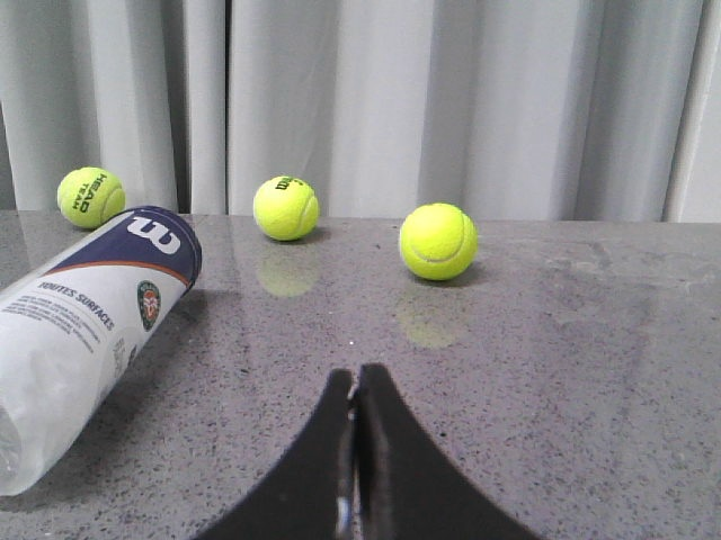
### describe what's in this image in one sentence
Some yellow-green tennis balls and a Wilson tube lying on its side on a shiny speckled grey surface, with pale vertical folds behind and dark gripper fingers at the bottom.

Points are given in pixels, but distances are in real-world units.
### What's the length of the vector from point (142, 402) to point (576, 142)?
21.7 inches

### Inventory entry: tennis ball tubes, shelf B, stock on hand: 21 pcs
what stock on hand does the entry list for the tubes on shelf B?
The entry lists 21 pcs on hand.

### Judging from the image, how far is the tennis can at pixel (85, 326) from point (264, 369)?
4.3 inches

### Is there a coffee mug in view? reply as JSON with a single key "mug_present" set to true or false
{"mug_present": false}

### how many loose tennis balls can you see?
three tennis balls

